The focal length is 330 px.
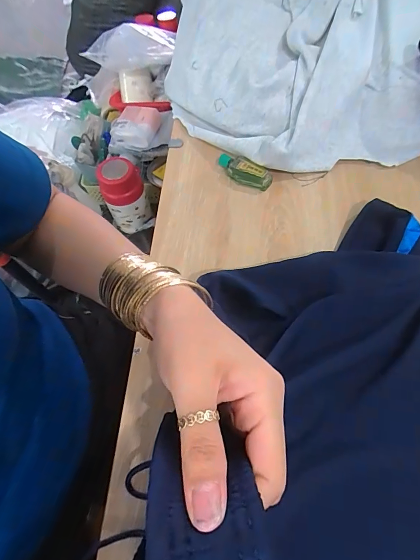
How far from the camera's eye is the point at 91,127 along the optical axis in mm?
917

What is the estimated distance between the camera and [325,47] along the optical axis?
1.453 ft

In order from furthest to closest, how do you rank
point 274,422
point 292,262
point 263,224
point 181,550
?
point 263,224 > point 292,262 > point 274,422 > point 181,550

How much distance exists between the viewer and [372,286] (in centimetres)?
35.2

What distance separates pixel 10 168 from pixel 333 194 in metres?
0.39

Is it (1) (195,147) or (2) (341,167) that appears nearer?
(2) (341,167)

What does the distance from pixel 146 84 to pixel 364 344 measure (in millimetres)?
962

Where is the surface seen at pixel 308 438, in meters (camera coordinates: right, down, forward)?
(0.078, 0.124, 0.272)

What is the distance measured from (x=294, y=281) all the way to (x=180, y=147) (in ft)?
1.03

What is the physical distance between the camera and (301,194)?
0.47 m

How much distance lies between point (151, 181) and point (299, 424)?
740mm

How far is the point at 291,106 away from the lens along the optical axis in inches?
18.64

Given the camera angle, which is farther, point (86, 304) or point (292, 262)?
point (86, 304)

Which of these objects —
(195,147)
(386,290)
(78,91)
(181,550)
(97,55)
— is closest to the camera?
(181,550)

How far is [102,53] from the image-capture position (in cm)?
88.2

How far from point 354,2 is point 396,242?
398mm

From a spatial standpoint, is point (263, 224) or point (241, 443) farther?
point (263, 224)

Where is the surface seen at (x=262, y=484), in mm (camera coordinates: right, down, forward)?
(23, 87, 151)

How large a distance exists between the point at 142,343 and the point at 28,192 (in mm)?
192

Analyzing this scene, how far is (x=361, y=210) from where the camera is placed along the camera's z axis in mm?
432

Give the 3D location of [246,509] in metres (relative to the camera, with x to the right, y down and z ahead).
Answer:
(0.015, 0.091, 0.143)

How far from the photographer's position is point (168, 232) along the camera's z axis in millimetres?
463

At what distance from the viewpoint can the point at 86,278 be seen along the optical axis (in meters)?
0.32
